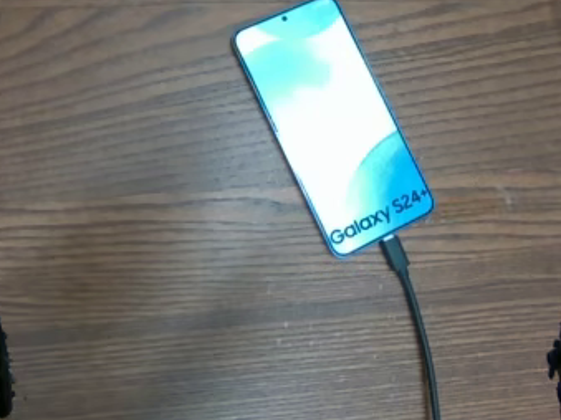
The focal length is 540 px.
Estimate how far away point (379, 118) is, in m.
0.346
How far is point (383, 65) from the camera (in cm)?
36.2
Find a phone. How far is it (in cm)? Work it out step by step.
Position in the image: (323, 103)
Opposite edges: (281, 14), (386, 234)
Size in the image = √((386 − 281)² + (234 − 14)²) = 244 px
Real size ≈ 15.6 cm
Depth = focal length × real size ÷ size in the image = 540 × 15.6 ÷ 244 = 34.5 cm
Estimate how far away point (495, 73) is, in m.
0.373
